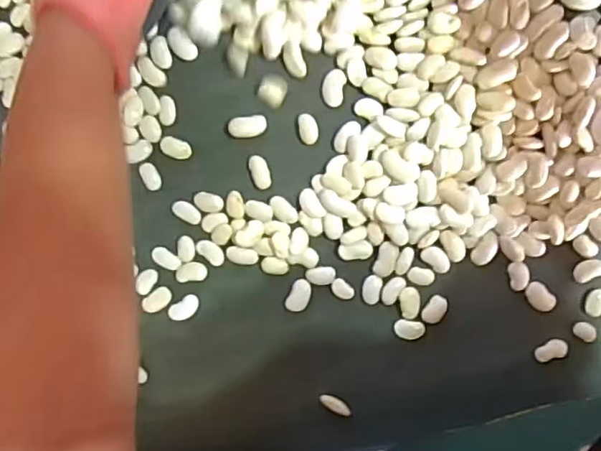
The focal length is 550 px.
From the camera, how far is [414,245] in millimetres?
369

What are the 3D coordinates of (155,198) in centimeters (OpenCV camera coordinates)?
(-10.0, -1.8, 38.0)

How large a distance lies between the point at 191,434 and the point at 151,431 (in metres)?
0.03

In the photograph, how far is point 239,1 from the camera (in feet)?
1.12

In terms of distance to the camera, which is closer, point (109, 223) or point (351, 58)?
point (109, 223)

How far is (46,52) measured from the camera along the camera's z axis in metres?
0.26

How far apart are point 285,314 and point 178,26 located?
0.20 metres

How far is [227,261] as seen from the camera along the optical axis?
381 millimetres

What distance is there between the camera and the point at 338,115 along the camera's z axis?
36.2 centimetres

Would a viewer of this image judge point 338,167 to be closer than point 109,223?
No

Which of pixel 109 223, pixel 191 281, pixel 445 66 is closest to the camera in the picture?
pixel 109 223

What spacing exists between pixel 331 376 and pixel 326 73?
0.674 ft

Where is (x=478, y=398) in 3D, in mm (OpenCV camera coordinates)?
(122, 118, 379)

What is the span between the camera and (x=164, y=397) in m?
0.39

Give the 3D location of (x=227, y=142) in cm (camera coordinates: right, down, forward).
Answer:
(-4.9, -5.5, 37.0)

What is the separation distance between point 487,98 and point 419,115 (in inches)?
1.65

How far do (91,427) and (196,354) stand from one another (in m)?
0.15

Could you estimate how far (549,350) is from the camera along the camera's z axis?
376 mm

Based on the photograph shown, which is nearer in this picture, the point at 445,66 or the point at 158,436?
the point at 445,66

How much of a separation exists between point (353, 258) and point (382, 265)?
2.0 cm

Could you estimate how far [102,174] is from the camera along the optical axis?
0.26m

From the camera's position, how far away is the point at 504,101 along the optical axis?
0.34 meters

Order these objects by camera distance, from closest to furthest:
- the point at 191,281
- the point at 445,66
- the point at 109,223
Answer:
the point at 109,223 → the point at 445,66 → the point at 191,281
